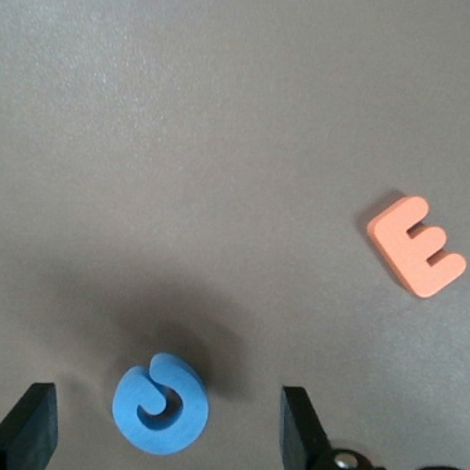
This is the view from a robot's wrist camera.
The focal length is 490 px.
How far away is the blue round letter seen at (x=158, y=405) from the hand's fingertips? Roughly 0.2 in.
